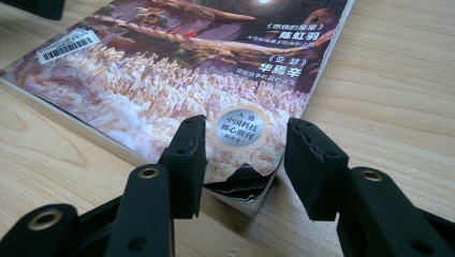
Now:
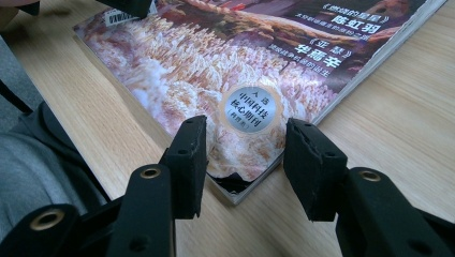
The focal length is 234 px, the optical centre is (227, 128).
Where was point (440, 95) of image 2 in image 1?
hidden
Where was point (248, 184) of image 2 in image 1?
moved
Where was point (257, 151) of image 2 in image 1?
moved
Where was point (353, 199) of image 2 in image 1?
on the gripper
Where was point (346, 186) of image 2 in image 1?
on the gripper
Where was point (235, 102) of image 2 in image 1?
moved
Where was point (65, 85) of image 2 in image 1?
out of view
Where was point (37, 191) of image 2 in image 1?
out of view
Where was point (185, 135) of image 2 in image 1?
on the gripper
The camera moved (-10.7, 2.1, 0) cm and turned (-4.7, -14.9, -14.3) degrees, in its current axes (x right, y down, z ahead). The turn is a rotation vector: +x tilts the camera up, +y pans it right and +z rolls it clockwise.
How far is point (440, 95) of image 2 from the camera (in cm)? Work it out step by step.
In image 1: hidden, so can't triangulate
Depth ~ 12.4 cm
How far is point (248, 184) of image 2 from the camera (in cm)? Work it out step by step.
In image 1: it moved, so can't triangulate
Depth ~ 9.4 cm
